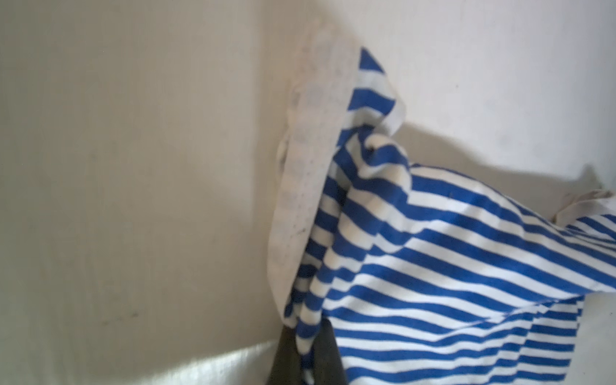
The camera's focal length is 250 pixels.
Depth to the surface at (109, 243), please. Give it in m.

0.063 metres

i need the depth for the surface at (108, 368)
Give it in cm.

7.1 centimetres

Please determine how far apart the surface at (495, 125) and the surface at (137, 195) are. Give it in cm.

14.0 centimetres

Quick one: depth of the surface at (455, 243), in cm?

10.0 centimetres

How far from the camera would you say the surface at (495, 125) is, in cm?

11.1 centimetres

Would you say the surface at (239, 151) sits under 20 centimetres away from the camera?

Yes

